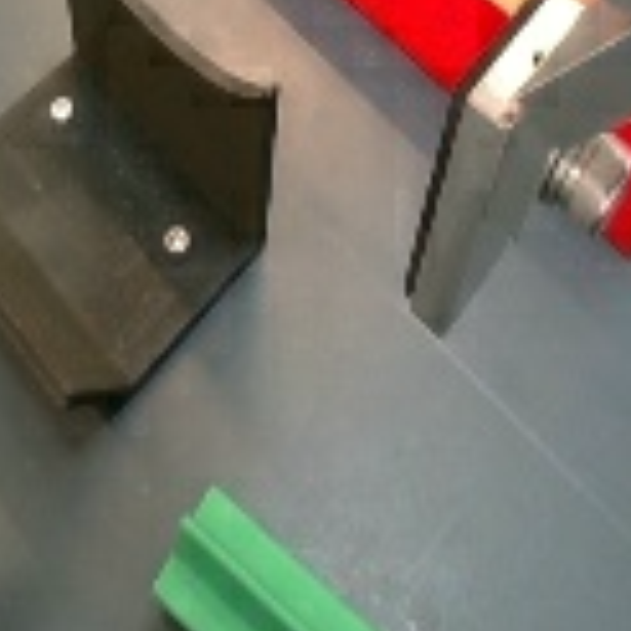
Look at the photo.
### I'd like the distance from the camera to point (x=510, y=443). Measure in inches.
12.7

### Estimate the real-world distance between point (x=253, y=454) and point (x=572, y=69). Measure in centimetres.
22.1

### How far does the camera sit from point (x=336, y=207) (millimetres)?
356

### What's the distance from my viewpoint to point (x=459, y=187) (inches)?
4.6

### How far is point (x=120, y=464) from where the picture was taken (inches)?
11.7

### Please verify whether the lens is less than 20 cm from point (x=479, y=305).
No

